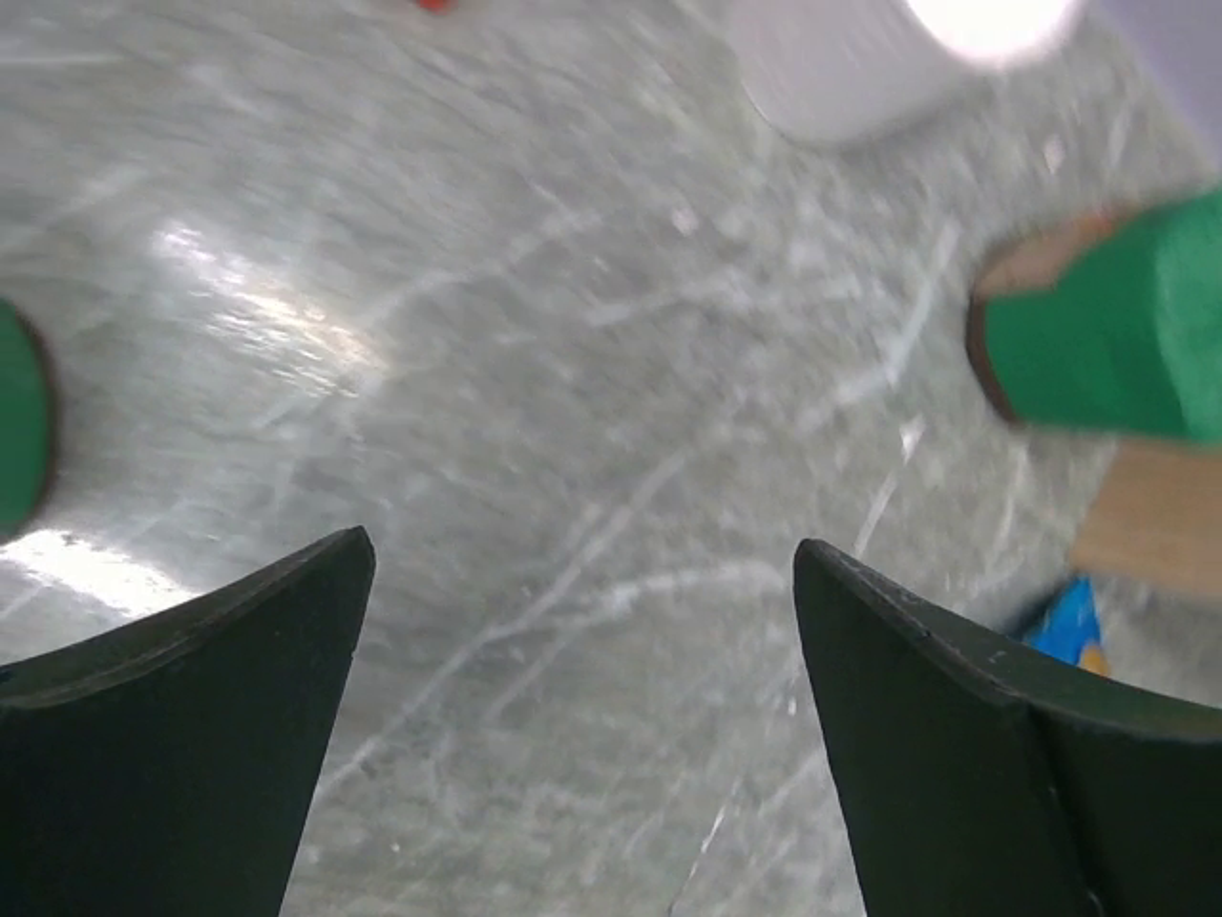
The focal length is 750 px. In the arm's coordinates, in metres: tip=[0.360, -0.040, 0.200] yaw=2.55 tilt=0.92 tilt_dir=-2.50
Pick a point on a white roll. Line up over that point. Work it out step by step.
White roll: at (842, 71)
Spot straight below the gripper: (426, 490)
Gap right in the picture ≈ 0.164 m
Gap up in the picture ≈ 0.180 m
Picture right, in the arm's axes = (cos(yaw), sin(yaw)) = (cos(2.55), sin(2.55)) = (-0.830, 0.558)
Picture up, in the arm's axes = (-sin(yaw), cos(yaw)) = (-0.558, -0.830)
Move = gap right × picture right + gap up × picture up = 0.164 × (-0.830, 0.558) + 0.180 × (-0.558, -0.830) = (-0.237, -0.058) m
Goal = tip + move = (0.360, -0.040) + (-0.237, -0.058) = (0.123, -0.098) m
Distance to move = √((-0.237)² + (-0.058)²) = 0.244 m
Lined up before the move (within 0.02 m)? 0.244 ≥ 0.02, so no
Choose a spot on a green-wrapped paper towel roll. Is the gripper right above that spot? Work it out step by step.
Green-wrapped paper towel roll: at (1096, 325)
Spot straight below the gripper: (426, 490)
Gap right in the picture ≈ 0.296 m
Gap up in the picture ≈ 0.077 m
Picture right, in the arm's axes = (cos(yaw), sin(yaw)) = (cos(2.55), sin(2.55)) = (-0.830, 0.558)
Picture up, in the arm's axes = (-sin(yaw), cos(yaw)) = (-0.558, -0.830)
Move = gap right × picture right + gap up × picture up = 0.296 × (-0.830, 0.558) + 0.077 × (-0.558, -0.830) = (-0.289, 0.101) m
Goal = tip + move = (0.360, -0.040) + (-0.289, 0.101) = (0.071, 0.061) m
Distance to move = √((-0.289)² + 0.101²) = 0.306 m
Lined up (within 0.02 m)? 0.306 ≥ 0.02, so no
